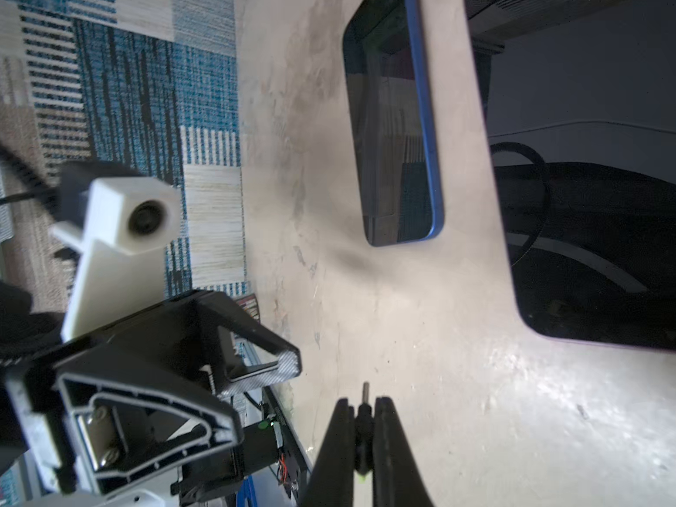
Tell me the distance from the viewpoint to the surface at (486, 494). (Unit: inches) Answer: 5.9
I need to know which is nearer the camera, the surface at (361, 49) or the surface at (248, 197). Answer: surface at (361, 49)
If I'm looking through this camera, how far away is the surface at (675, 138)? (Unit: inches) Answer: 2.9
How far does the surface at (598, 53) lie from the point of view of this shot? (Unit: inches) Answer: 3.4
